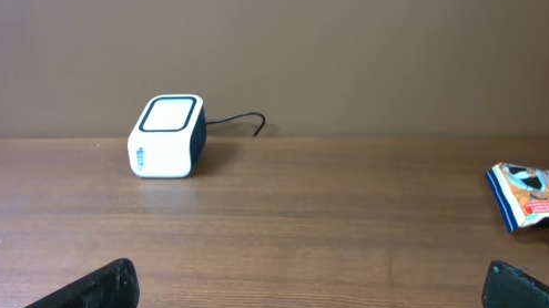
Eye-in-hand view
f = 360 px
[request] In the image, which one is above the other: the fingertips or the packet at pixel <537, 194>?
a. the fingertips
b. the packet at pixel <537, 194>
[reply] b
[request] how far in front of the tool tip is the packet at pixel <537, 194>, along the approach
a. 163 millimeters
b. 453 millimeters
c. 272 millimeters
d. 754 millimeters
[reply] c
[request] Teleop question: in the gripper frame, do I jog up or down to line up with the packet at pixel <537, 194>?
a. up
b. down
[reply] b
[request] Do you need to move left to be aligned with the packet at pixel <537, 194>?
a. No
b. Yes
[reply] a
